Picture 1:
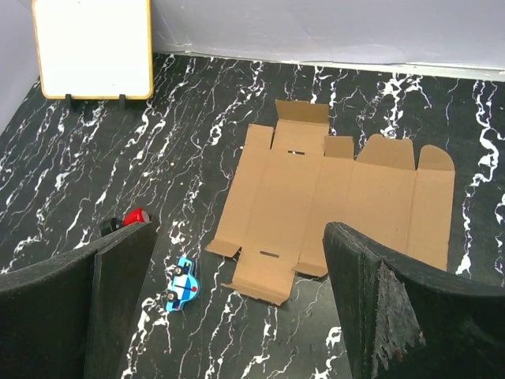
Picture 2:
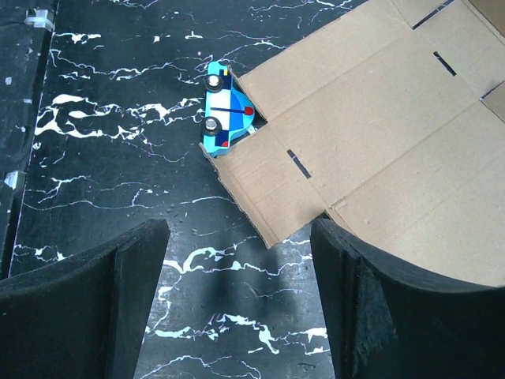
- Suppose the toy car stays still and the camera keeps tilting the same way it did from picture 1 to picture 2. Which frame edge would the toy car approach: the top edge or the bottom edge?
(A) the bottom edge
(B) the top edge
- B
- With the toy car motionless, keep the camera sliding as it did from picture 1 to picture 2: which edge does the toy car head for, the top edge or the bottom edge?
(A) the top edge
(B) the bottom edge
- A
